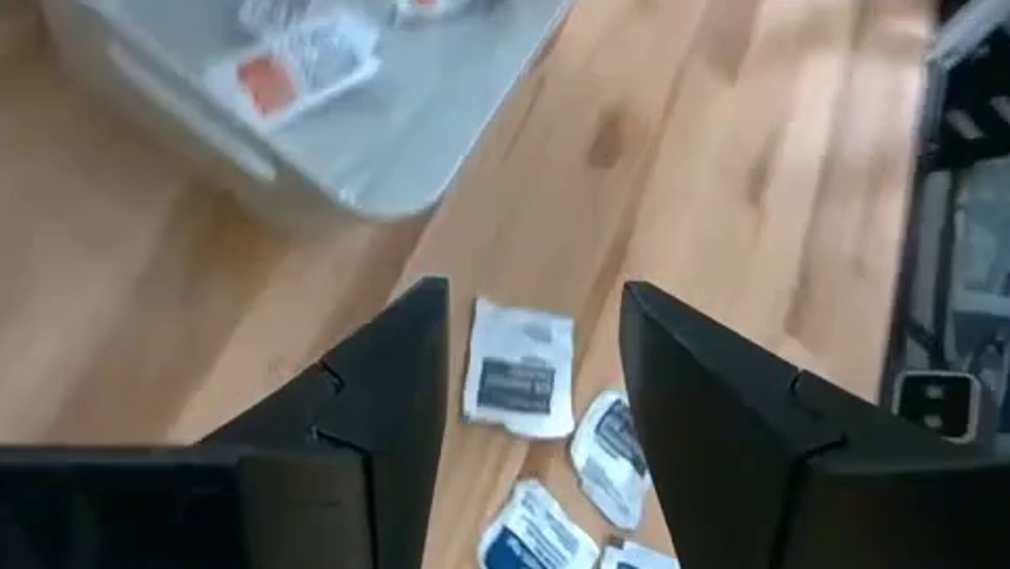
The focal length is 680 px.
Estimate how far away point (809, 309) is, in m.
0.41
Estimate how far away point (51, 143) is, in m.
0.23
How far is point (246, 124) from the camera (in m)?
0.18
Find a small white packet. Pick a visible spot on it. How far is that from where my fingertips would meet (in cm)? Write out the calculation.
Where the fingertips would meet: at (538, 321), depth ≈ 11.0 cm
Small white packet: at (607, 460), depth ≈ 30.6 cm
Ahead = object depth - fingertip depth = 30.6 - 11.0 = 19.6 cm
Right of the fingertips ≈ 5.0 cm
Down from the fingertips ≈ 9.7 cm
Straight-line distance = √(ahead² + right² + down²) = √(19.6² + 5.0² + 9.7²) = 22.4 cm
